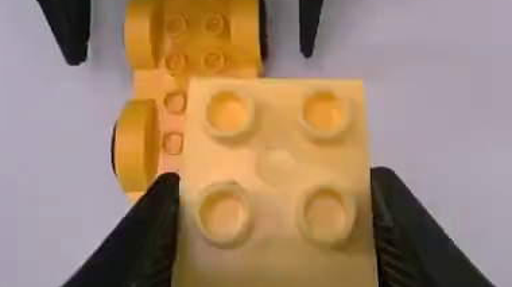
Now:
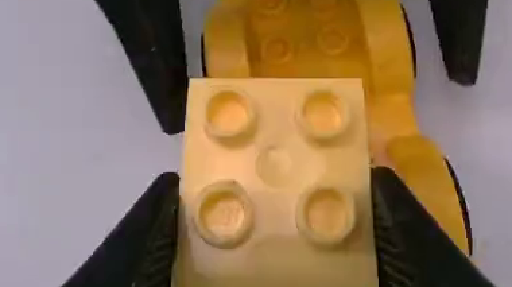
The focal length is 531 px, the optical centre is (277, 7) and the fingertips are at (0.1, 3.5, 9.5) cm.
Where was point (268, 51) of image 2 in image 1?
[168, 28]
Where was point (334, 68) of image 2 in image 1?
[214, 43]
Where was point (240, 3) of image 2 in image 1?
out of view
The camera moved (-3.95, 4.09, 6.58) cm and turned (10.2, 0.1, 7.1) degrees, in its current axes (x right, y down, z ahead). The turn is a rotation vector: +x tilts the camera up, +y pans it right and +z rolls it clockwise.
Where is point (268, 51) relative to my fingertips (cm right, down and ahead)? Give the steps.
In image 1: (168, 28)
Lens distortion: small
With the camera's turn undone = (168, 28) rotated by (-10.2, -0.1, -7.1) degrees = (174, 138)
Parallax in x = 174 - 268 = -94 px
Pixels from centre = 174 - 277 = -103 px
Depth = (focal length * move right - pixels from centre * move ahead) / parallax = (531 * (-3.95) - (-103) * 6.58) / (-94) = (-2097.45 - (-677.74)) / (-94) = -1419.71 / (-94) = 15.1 cm
Right of the camera = (x - centre x) * depth / focal length = (268 - 277) * 15.1 / 531 = -0.3 cm
Down from the camera = (y - centre y) * depth / focal length = (51 - 7) * 15.1 / 531 = 1.3 cm
From the fingertips = (right, down, depth) - fingertips = (-0.3, 1.3, 15.1) - (0.1, 3.5, 9.5) = (-0.4, -2.2, 5.6) cm
Would the fingertips close on that exact spot? no
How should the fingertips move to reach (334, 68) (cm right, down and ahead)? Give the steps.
In image 1: (214, 43)
Lens distortion: small
With the camera's turn undone = (214, 43) rotated by (-10.2, -0.1, -7.1) degrees = (222, 148)
Parallax in x = 222 - 334 = -112 px
Pixels from centre = 222 - 277 = -55 px
Depth = (focal length * move right - pixels from centre * move ahead) / parallax = (531 * (-3.95) - (-55) * 6.58) / (-112) = (-2097.45 - (-361.9)) / (-112) = -1735.55 / (-112) = 15.5 cm
Right of the camera = (x - centre x) * depth / focal length = (334 - 277) * 15.5 / 531 = 1.7 cm
Down from the camera = (y - centre y) * depth / focal length = (68 - 7) * 15.5 / 531 = 1.8 cm
From the fingertips = (right, down, depth) - fingertips = (1.7, 1.8, 15.5) - (0.1, 3.5, 9.5) = (1.6, -1.7, 6.0) cm
Would the fingertips close on that exact spot? no
